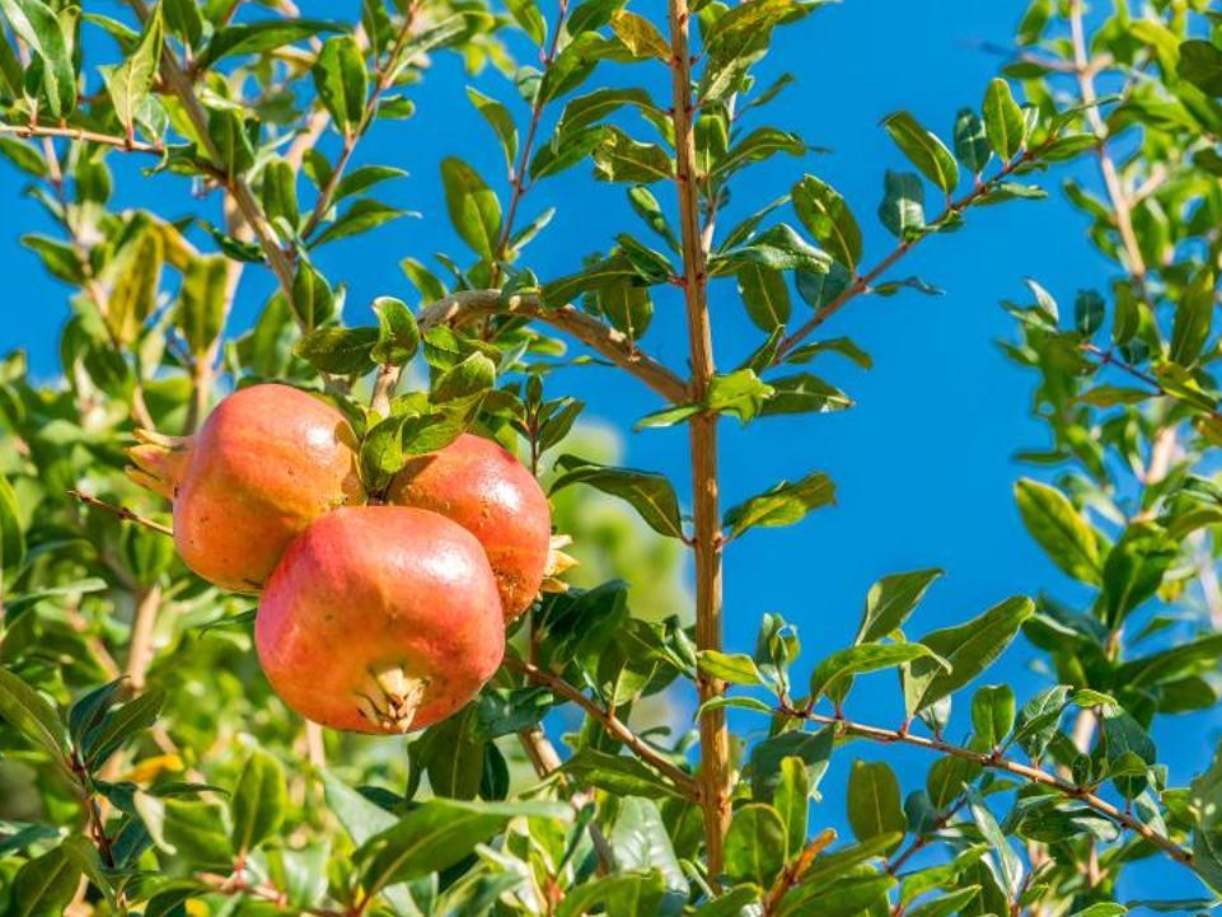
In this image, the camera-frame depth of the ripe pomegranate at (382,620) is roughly 0.979 metres.
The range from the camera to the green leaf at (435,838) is 0.893 metres.
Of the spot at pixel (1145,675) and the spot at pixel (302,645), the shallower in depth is the spot at pixel (302,645).
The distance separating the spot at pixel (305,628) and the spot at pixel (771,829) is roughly 0.171 metres.
